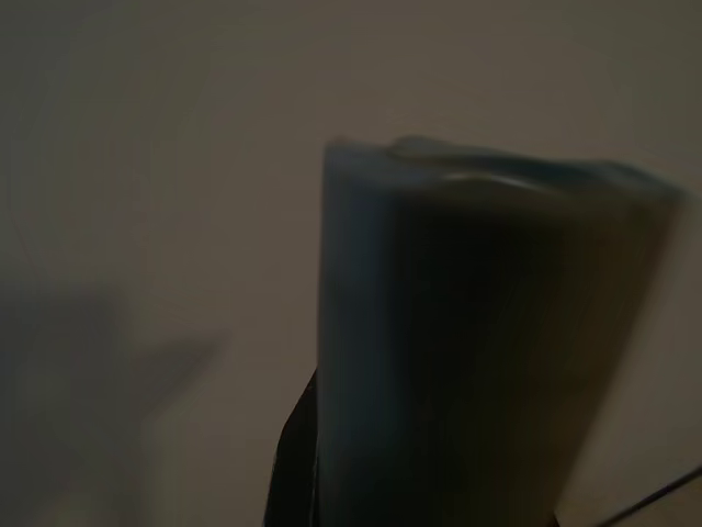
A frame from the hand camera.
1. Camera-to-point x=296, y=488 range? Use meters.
0.066 m
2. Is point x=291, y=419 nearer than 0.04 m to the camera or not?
Nope
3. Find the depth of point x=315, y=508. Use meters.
0.066 m
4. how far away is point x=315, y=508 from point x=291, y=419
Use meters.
0.014 m
